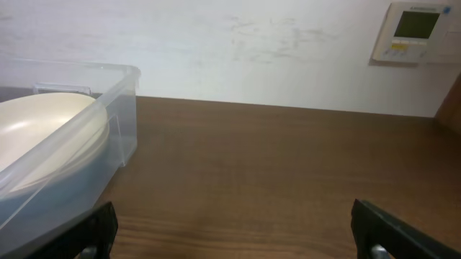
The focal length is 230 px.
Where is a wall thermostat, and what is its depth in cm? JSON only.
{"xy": [416, 21], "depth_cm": 49.3}
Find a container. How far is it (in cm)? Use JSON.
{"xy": [37, 207], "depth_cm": 20.4}
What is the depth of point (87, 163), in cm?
27.2
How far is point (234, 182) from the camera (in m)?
0.359
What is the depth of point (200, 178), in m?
0.362
